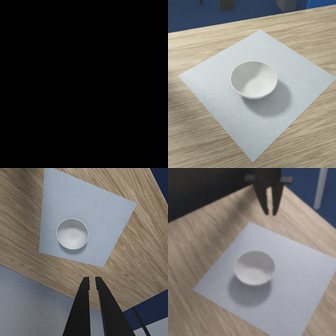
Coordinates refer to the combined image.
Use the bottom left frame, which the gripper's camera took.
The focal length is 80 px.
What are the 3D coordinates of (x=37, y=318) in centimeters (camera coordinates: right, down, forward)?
(-27.8, 39.9, 48.3)

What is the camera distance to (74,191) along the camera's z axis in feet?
1.04

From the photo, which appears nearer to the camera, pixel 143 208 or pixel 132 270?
pixel 143 208

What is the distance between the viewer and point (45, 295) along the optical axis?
614 mm

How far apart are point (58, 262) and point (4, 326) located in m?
0.38

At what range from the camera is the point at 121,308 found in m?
0.74

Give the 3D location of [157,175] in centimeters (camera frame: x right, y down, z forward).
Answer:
(92.4, -96.6, 102.7)

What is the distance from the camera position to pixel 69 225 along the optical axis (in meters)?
0.37

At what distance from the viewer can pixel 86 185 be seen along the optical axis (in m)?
0.31

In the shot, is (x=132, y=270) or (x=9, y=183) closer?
(x=9, y=183)

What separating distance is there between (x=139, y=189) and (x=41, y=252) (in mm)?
532

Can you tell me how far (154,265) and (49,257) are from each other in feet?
2.13

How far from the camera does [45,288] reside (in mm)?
647

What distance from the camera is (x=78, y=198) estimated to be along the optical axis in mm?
329

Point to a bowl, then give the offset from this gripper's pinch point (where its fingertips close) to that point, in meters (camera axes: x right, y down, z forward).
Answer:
[72,233], offset (-0.069, -0.131, 0.258)

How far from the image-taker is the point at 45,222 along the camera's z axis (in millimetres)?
367

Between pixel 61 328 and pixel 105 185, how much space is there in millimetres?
824
